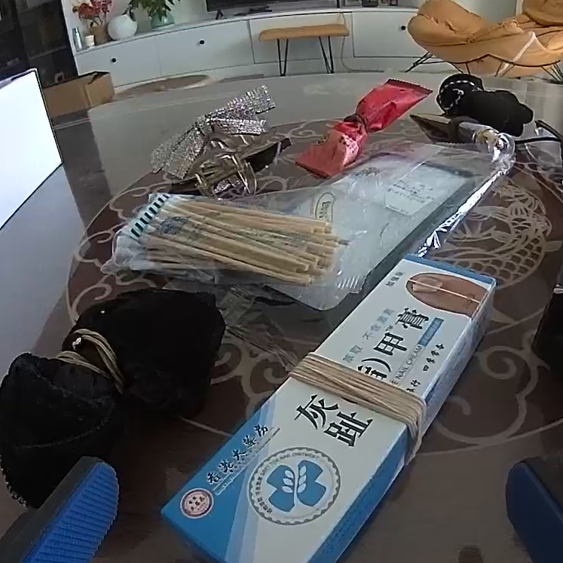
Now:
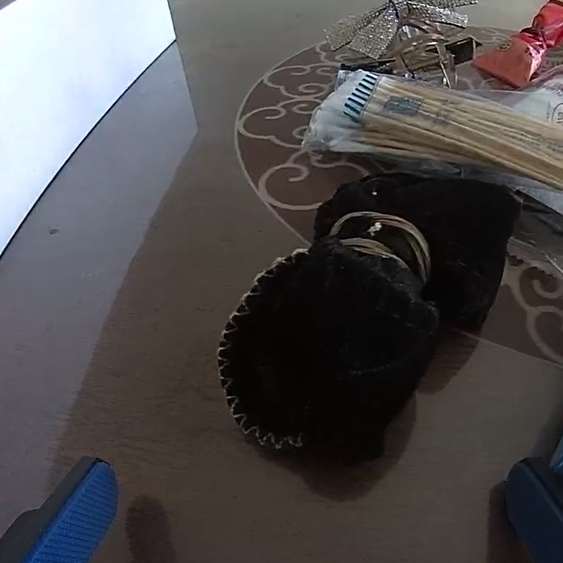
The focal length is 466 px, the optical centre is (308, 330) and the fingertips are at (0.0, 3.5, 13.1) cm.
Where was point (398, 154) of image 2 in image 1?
[173, 268]
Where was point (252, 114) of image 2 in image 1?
[89, 239]
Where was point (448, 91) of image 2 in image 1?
[219, 203]
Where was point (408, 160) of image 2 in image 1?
[180, 272]
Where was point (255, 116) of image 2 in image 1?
[90, 241]
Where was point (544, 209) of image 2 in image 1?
[288, 300]
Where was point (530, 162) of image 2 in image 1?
[262, 260]
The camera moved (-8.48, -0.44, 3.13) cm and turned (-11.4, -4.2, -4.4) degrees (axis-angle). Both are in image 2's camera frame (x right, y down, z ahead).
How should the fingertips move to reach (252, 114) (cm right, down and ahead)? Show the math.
Same point in image 1: (89, 239)
Lens distortion: too large to triangulate
Estimated depth ≈ 23.6 cm
Right of the camera ≈ -3.0 cm
Down from the camera ≈ -11.9 cm
From the fingertips = (right, down, depth) − fingertips = (-3.0, -11.9, 23.6) − (0.0, 3.5, 13.1) = (-3.0, -15.4, 10.5) cm
Would the fingertips close on that exact spot? no
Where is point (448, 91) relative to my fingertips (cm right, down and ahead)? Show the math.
Same point in image 1: (219, 203)
Lens distortion: too large to triangulate
Estimated depth ≈ 18.1 cm
Right of the camera ≈ 6.3 cm
Down from the camera ≈ -10.6 cm
From the fingertips = (right, down, depth) − fingertips = (6.3, -10.6, 18.1) − (0.0, 3.5, 13.1) = (6.3, -14.1, 5.0) cm
Would the fingertips close on that exact spot? no
